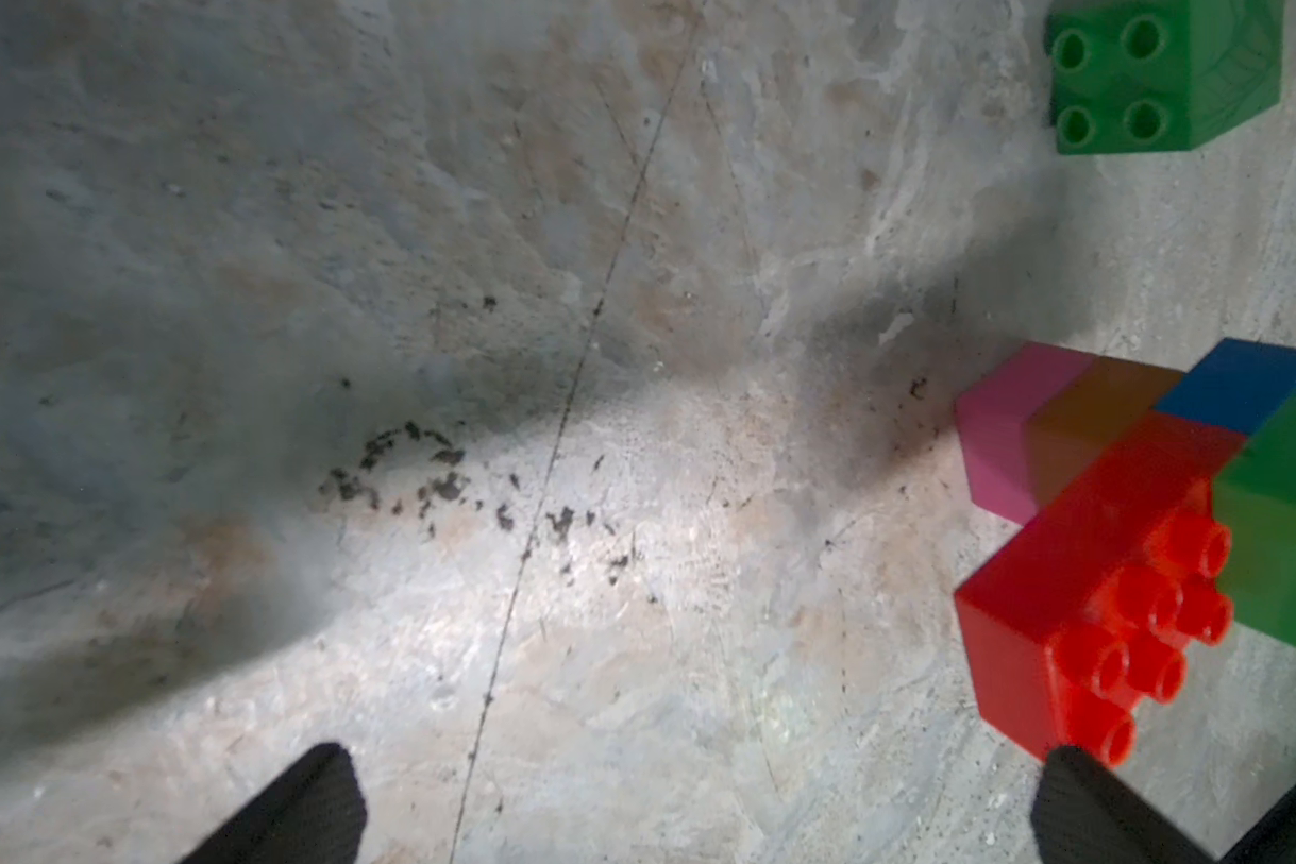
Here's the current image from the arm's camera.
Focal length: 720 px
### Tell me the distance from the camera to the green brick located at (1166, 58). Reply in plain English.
15.4cm or so.

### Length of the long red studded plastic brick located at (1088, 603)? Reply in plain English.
I make the long red studded plastic brick located at (1088, 603) about 6.9cm.

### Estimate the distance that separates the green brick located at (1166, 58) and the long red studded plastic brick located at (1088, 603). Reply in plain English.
It comes to 11.1cm.

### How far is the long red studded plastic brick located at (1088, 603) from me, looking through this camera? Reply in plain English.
About 11.8cm.

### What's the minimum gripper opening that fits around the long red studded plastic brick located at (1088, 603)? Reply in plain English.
Around 3.6cm, I'd say.

